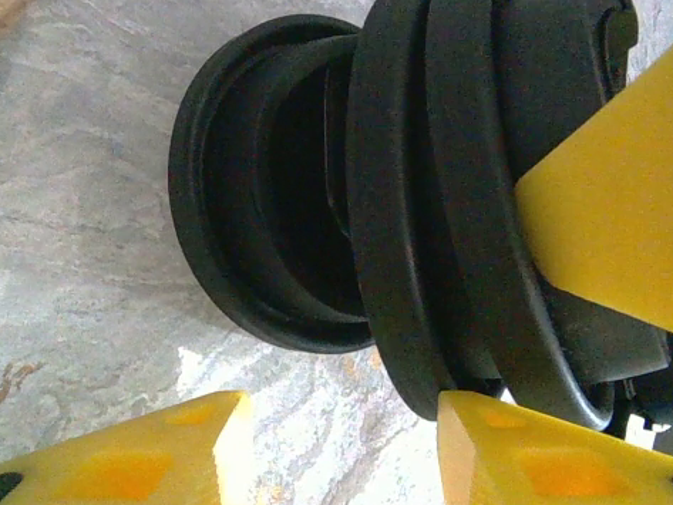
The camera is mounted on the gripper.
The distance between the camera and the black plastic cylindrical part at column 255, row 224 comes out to 11.6 cm.
